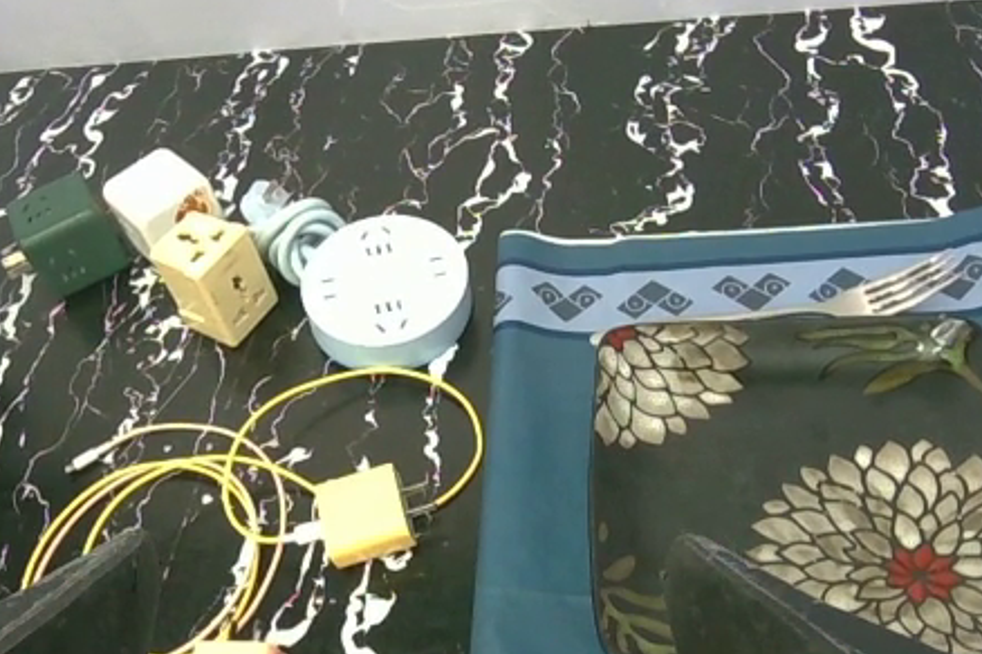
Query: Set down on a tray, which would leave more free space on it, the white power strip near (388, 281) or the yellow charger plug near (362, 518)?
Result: the yellow charger plug
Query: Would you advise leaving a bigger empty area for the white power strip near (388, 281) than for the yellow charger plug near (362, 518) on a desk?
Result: yes
